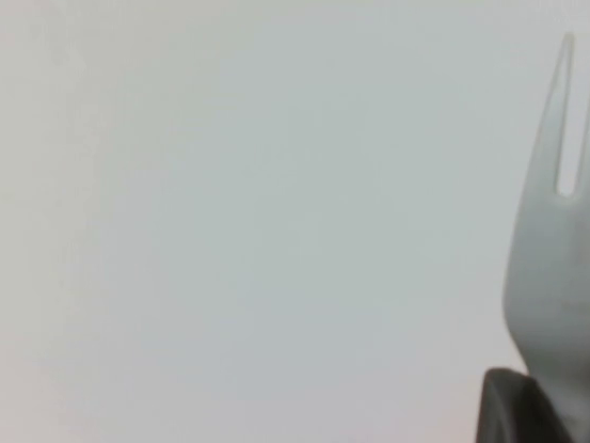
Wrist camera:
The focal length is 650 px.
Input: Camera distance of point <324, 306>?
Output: 0.405 m.
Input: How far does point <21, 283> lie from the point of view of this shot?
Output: 0.532 m.
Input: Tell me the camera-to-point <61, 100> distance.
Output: 0.460 m.
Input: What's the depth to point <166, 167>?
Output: 0.448 m.
